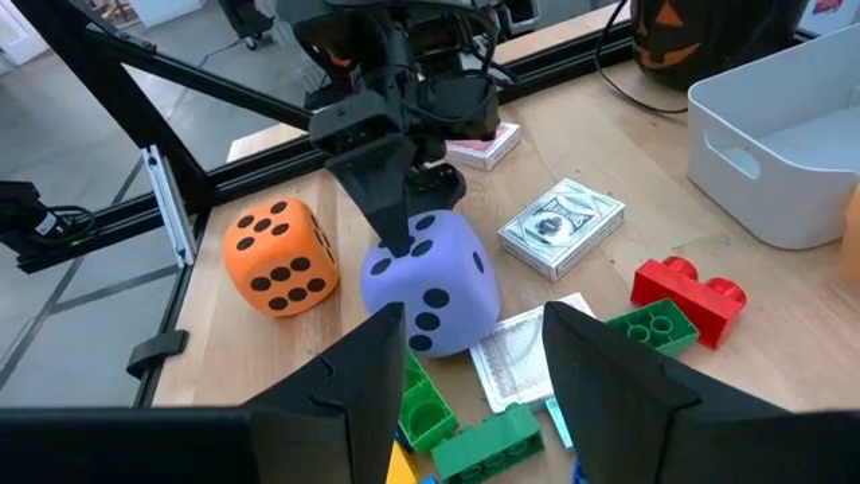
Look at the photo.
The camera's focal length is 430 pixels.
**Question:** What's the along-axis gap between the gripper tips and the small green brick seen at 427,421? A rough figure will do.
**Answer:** The remaining forward travel before the fingers are even with the small green brick seen at 427,421 is 12 centimeters.

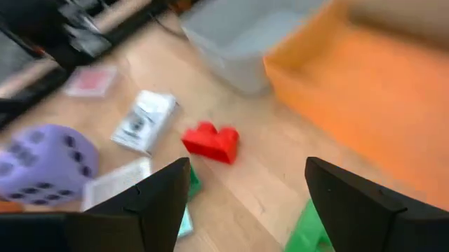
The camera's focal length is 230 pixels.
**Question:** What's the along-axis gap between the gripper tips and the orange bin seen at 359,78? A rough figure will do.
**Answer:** The remaining forward travel before the fingers are even with the orange bin seen at 359,78 is 19 centimeters.

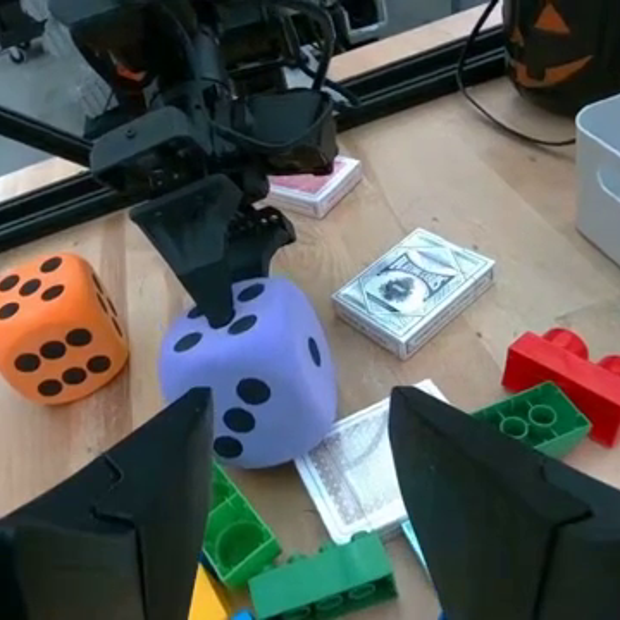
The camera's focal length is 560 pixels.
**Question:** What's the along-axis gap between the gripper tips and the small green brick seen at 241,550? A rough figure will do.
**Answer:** The remaining forward travel before the fingers are even with the small green brick seen at 241,550 is 12 centimeters.

